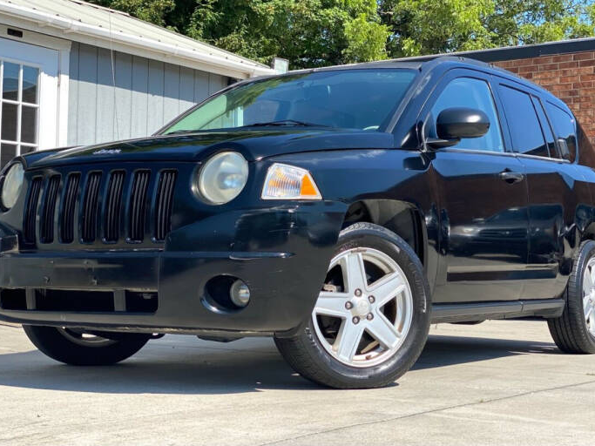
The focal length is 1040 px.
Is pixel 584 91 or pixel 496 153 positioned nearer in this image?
pixel 496 153

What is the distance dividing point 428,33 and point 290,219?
28639mm

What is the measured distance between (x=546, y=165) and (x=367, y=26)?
2379cm

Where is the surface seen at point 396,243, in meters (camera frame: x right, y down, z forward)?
(0.46, 0.10, 4.87)

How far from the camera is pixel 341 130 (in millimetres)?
4992

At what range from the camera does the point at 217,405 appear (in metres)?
4.24

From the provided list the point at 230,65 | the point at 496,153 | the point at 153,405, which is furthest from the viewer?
the point at 230,65

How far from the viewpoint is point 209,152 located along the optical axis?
14.8ft

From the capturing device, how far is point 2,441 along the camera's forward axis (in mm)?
3462

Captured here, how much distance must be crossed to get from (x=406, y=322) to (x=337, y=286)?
400 millimetres

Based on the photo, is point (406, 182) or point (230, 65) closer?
point (406, 182)

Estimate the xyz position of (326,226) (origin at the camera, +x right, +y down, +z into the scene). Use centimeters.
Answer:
(12, 2, 446)

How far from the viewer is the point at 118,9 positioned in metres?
24.9

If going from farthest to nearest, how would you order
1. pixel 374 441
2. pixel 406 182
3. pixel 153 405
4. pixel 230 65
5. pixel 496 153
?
pixel 230 65 > pixel 496 153 > pixel 406 182 > pixel 153 405 > pixel 374 441

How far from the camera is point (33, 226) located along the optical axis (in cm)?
496

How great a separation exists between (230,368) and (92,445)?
8.27 feet

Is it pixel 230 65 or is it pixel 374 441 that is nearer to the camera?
pixel 374 441

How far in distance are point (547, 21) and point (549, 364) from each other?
31502 mm

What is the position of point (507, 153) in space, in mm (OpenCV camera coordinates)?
(1225, -404, 6071)

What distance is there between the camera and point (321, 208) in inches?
176

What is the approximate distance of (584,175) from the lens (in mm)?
6899

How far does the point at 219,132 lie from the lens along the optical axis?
5.06 meters

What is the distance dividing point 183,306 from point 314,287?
1.84ft
